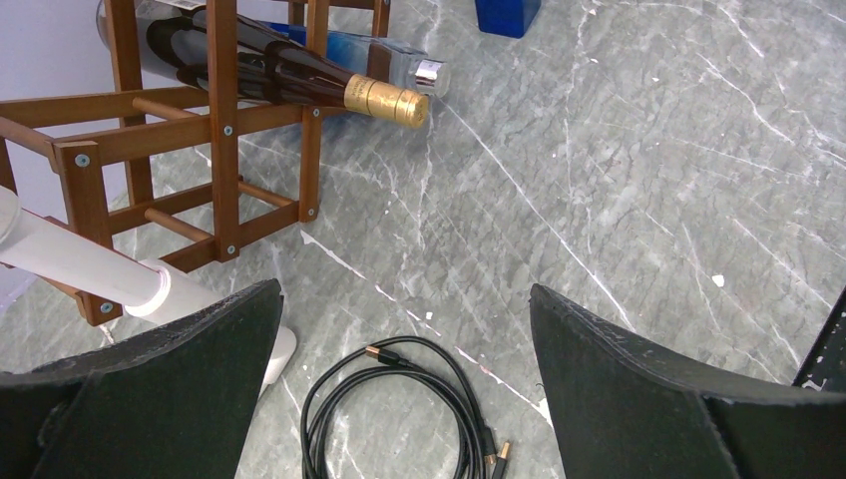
1. Gust hitting the wine rack located at (78, 154) on its outward-facing side: would it move left or right in the photo?
right
2. Suppose the picture is rotated 270 degrees counterclockwise. Is the wine rack located at (78, 154) then in the bottom or top half?
top
